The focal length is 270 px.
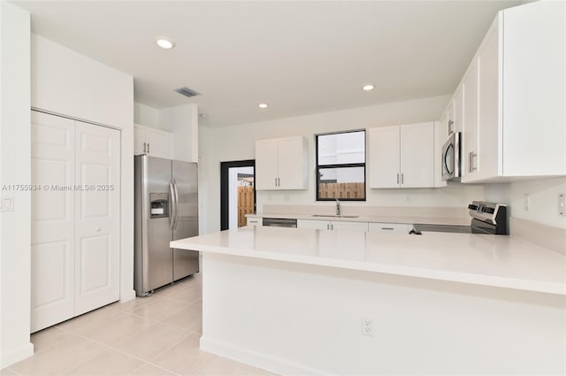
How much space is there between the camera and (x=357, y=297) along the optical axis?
1635 mm

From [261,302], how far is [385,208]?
2845 mm

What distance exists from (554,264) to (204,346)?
7.26 ft

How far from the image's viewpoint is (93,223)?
2.78 meters

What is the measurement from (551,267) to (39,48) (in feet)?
12.4

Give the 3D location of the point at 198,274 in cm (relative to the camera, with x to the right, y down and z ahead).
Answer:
(-126, 130, 407)

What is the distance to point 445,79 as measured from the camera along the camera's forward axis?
10.5ft

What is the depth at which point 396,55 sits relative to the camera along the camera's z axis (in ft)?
8.68

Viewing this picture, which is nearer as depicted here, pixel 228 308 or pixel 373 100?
pixel 228 308

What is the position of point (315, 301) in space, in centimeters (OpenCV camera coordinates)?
(21, 72, 174)

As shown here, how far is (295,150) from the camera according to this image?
4.47 m

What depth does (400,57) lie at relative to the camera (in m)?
2.68

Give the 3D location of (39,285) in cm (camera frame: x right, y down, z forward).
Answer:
(-209, 83, 233)

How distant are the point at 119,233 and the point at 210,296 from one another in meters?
1.60

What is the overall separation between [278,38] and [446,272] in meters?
2.18

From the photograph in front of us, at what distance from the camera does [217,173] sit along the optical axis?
18.2 ft

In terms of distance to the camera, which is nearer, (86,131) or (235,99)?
(86,131)

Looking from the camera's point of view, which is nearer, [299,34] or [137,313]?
[299,34]

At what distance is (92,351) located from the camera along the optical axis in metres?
2.10

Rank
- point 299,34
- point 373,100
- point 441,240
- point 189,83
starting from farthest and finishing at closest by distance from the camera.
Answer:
1. point 373,100
2. point 189,83
3. point 299,34
4. point 441,240

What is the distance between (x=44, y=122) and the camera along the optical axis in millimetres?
2373

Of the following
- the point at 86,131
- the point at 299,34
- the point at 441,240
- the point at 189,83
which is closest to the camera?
the point at 441,240

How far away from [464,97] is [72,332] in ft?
12.4
